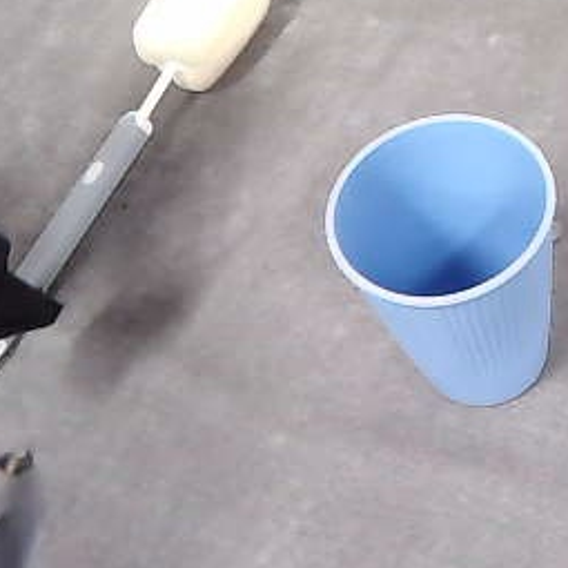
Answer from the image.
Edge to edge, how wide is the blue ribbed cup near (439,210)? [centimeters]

To fit around the blue ribbed cup near (439,210), the fingers should spread 7.7 centimetres.

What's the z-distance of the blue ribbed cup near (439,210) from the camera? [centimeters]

From where the picture was taken, the blue ribbed cup near (439,210) is about 40.2 centimetres away.

